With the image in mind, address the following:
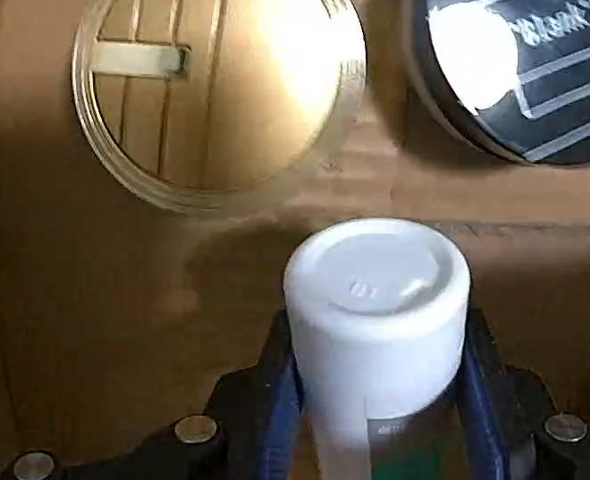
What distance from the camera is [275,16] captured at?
0.372ft

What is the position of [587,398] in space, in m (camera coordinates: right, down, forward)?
(0.092, 0.054, 0.155)

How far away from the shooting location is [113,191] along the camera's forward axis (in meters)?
0.147

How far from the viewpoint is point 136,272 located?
0.153m

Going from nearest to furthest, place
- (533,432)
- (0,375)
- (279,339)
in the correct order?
(533,432), (279,339), (0,375)

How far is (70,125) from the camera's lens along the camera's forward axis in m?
0.143

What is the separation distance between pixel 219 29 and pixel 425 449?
3.85 inches

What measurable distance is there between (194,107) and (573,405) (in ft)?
0.497

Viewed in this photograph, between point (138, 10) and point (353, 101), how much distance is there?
2.09 inches

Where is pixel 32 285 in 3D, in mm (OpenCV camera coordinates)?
(-79, 15, 152)

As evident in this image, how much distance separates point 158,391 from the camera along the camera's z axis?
0.529 feet

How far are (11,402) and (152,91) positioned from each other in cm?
11.3

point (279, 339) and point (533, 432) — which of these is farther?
point (279, 339)

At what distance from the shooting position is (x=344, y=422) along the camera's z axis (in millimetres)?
93

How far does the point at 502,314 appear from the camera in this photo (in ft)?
0.534

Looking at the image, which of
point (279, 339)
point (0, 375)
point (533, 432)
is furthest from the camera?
point (0, 375)

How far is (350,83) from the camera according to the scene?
119 mm

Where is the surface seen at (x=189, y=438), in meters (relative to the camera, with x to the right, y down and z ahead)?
(-0.016, 0.030, 0.077)

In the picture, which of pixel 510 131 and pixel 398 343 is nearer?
pixel 398 343

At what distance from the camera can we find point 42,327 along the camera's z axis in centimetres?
15.5

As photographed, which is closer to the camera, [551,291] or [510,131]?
[510,131]

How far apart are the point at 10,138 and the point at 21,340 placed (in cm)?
6.1

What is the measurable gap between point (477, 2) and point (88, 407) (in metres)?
0.161
